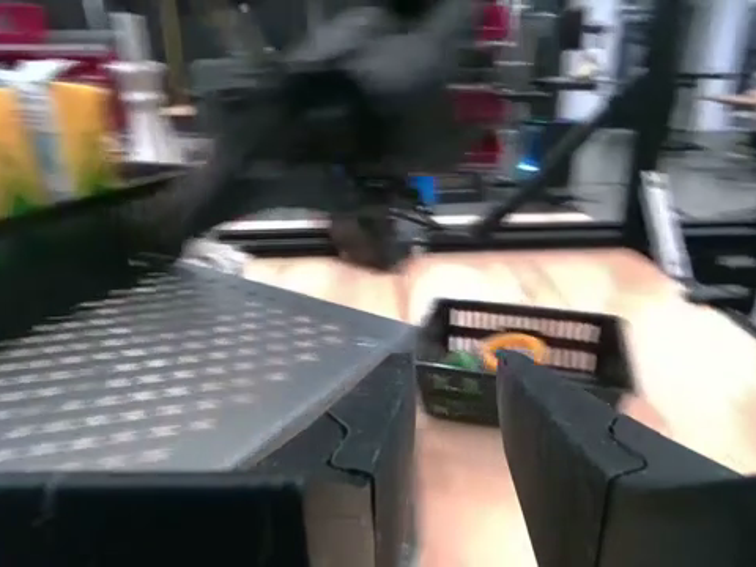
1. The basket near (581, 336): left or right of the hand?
Right
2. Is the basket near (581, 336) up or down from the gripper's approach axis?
Down
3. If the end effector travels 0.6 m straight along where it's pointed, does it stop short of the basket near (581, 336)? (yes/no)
No
